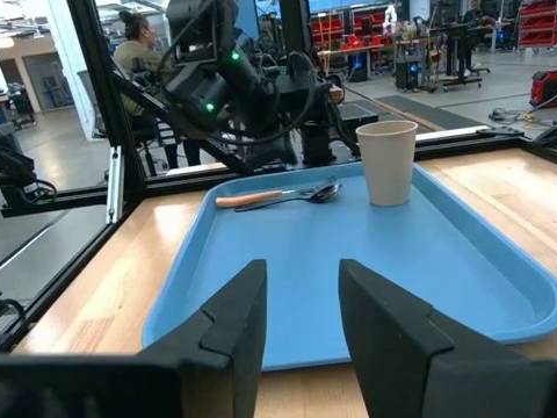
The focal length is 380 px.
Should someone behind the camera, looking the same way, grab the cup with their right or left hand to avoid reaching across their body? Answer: Right.
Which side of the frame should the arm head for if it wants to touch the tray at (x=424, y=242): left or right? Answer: Right.
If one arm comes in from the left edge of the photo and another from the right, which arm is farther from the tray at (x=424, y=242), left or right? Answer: Left.
